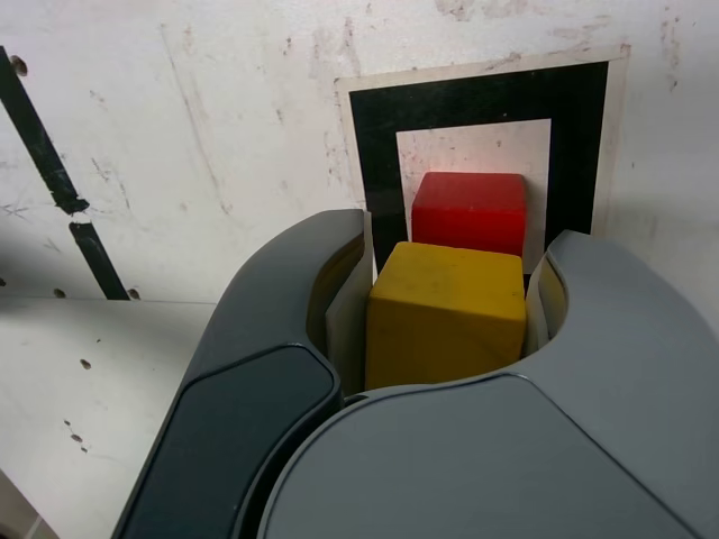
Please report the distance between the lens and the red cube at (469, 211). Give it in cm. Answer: 15.2 centimetres.
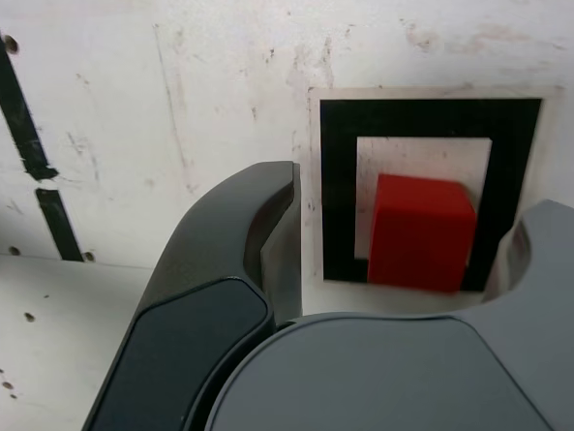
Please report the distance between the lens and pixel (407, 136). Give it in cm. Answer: 18.0 centimetres.
